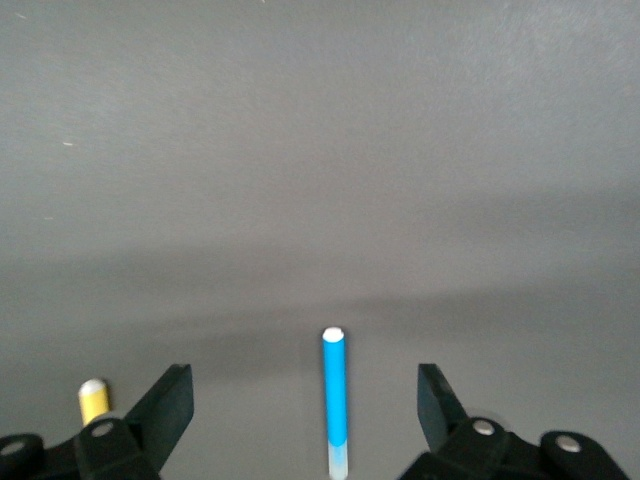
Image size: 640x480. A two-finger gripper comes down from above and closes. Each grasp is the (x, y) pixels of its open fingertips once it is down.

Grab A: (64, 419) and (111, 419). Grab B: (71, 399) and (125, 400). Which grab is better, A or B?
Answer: B

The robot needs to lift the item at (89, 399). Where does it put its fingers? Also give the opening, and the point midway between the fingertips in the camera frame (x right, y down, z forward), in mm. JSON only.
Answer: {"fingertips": [[74, 395], [121, 397]], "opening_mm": 39, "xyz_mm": [-182, 125, 309]}

